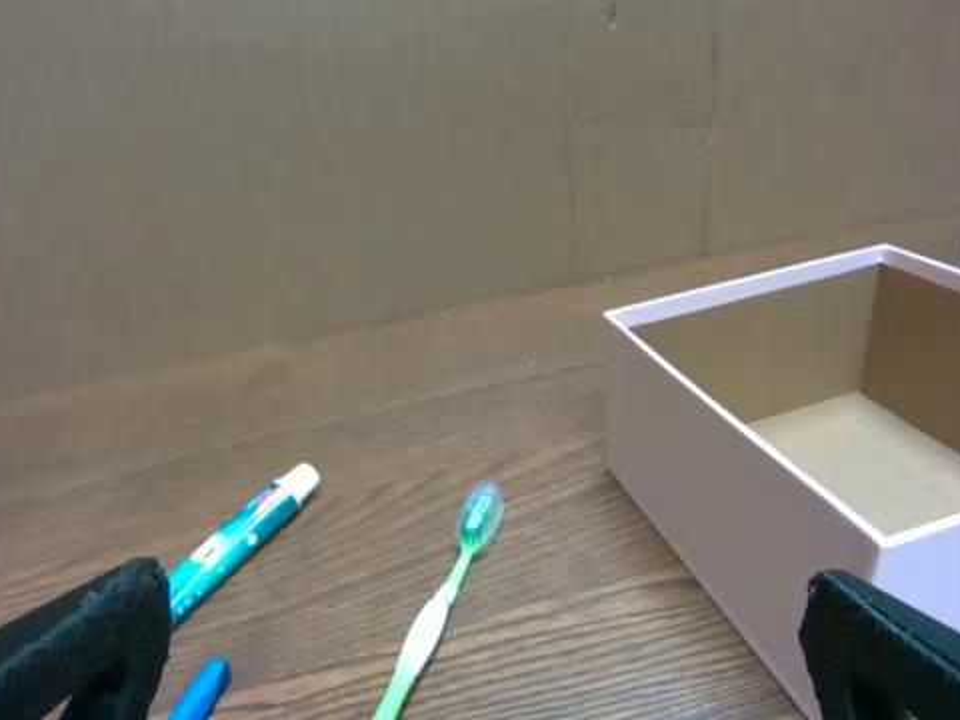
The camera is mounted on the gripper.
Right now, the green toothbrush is 25.3 cm from the gripper tips.
